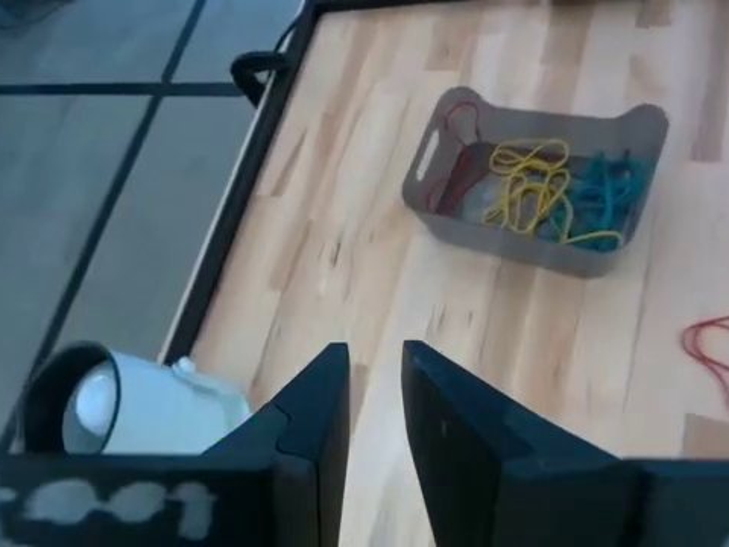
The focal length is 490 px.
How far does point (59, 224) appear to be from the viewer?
2.155 meters

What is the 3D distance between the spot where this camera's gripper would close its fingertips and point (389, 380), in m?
0.388

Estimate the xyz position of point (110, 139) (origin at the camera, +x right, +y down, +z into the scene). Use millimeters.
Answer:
(-1203, -635, 2247)

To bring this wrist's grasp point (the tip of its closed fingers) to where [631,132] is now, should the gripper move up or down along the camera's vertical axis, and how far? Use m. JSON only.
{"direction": "up", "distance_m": 0.147}

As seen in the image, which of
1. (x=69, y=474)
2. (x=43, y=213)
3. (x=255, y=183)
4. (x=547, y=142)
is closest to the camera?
(x=69, y=474)

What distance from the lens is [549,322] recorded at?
1.502 ft

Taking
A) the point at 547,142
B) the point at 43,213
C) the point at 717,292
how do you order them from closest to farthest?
the point at 717,292 < the point at 547,142 < the point at 43,213

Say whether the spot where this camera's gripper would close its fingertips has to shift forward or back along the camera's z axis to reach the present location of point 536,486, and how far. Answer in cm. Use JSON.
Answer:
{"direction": "back", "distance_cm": 5.7}

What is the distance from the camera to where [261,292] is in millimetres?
575

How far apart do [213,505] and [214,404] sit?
471 mm

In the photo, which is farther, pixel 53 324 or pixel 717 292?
pixel 53 324

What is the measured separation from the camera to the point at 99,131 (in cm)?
229.7

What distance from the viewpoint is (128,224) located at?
6.532ft

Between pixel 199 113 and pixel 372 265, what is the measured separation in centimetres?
183.2

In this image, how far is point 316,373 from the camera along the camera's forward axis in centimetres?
8.7

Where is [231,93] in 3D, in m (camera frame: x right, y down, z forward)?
(-0.565, -0.762, 2.054)

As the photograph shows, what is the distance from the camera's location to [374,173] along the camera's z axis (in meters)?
0.583

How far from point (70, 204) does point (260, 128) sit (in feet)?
6.425

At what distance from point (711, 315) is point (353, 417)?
323mm

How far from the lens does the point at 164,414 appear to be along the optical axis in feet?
1.286

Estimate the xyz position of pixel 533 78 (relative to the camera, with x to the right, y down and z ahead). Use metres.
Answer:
(0.186, -0.216, 0.557)

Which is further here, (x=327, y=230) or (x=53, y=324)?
(x=53, y=324)

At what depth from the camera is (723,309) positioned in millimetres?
417

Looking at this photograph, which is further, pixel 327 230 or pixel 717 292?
pixel 327 230

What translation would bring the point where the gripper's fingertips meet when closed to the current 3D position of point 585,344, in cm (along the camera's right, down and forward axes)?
(19.0, 4.2, 33.2)

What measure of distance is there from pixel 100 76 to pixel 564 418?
2.808 metres

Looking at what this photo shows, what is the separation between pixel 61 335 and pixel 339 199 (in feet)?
5.954
